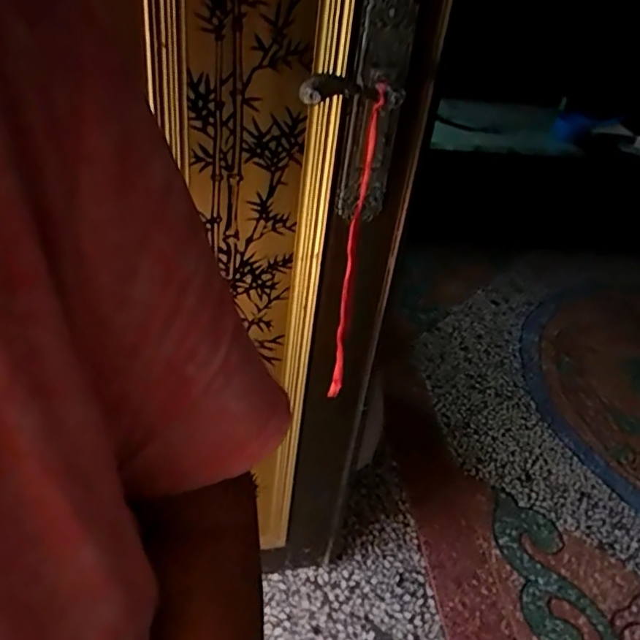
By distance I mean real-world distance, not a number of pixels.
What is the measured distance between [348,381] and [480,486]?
75.8 cm

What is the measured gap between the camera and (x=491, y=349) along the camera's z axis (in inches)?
72.66

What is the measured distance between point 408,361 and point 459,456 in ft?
1.17

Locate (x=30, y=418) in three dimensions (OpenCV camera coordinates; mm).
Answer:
(-83, 28, 167)

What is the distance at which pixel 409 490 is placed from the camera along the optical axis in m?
1.45

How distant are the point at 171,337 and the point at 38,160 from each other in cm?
7.3

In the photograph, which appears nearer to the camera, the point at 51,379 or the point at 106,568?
the point at 51,379

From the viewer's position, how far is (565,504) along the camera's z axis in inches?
57.20

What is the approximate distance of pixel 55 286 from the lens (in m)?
0.18

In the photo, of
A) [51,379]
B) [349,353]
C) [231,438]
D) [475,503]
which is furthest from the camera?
[475,503]

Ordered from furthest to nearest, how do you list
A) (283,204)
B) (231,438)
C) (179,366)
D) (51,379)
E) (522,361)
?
(522,361) → (283,204) → (231,438) → (179,366) → (51,379)

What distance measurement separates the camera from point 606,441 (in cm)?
158.4

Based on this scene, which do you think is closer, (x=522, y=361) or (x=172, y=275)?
(x=172, y=275)

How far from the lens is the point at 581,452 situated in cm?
157.0

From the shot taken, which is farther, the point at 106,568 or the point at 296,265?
the point at 296,265

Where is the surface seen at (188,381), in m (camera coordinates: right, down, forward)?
(-0.049, 0.023, 0.219)

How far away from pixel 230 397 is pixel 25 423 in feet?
0.26

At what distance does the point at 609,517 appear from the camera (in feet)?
4.67

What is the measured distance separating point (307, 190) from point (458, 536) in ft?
3.22

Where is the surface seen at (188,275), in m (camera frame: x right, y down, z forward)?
(-0.047, -0.016, 0.209)

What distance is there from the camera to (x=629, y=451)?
155.0cm

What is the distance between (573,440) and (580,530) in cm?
27.0

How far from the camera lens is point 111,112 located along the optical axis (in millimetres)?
184
